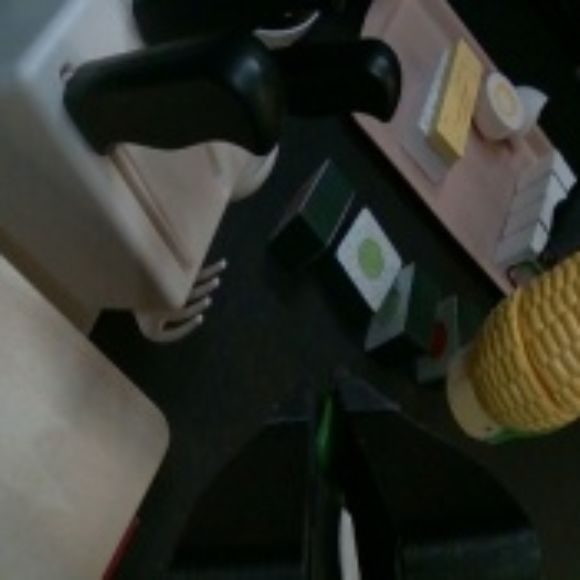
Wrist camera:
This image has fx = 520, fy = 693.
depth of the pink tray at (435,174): 0.366 m.
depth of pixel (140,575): 0.225 m.
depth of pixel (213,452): 0.255 m.
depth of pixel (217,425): 0.258 m.
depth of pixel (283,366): 0.283 m.
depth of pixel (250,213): 0.295 m.
